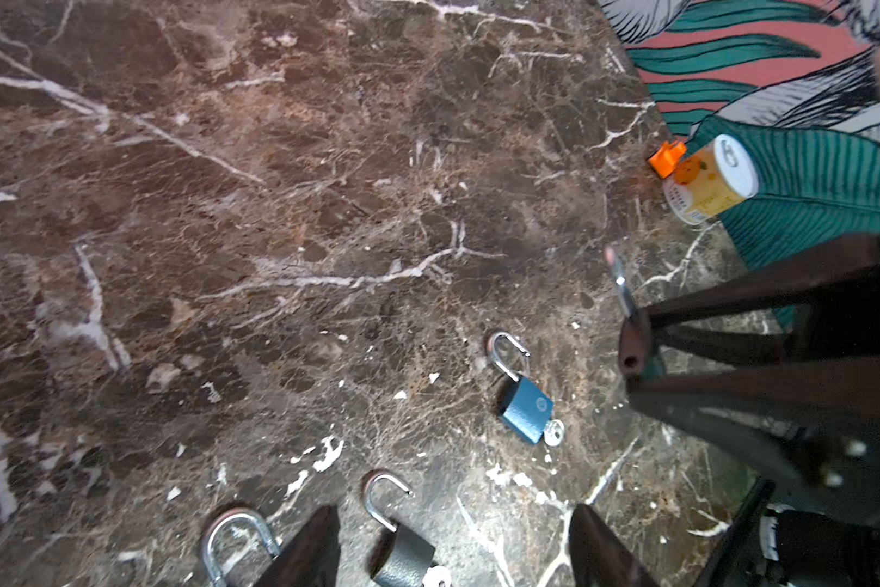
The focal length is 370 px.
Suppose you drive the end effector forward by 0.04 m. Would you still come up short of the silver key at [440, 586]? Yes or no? yes
